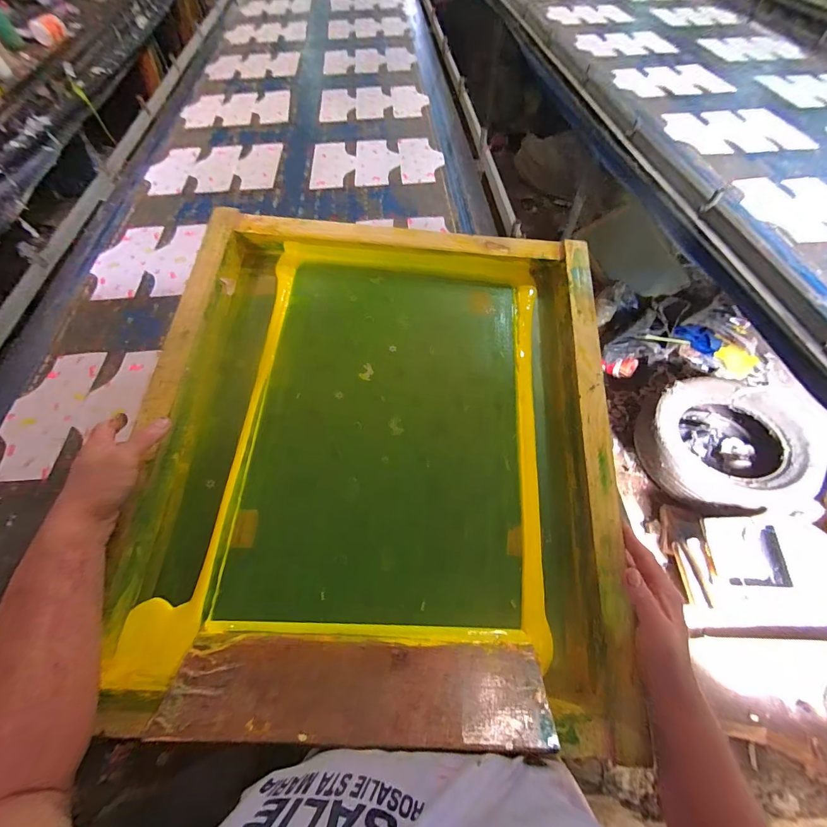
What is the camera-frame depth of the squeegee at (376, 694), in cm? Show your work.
Edge pixels: (158, 707), (554, 720)
True span across the view: about 41.4 cm
Span in pixels = sqrt((554 - 158)^2 + (720 - 707)^2) = 396 px
Focal length: about 350 px
Distance = focal length * true span / span in pixels = 350 * 41.4 / 396 = 36.6 cm
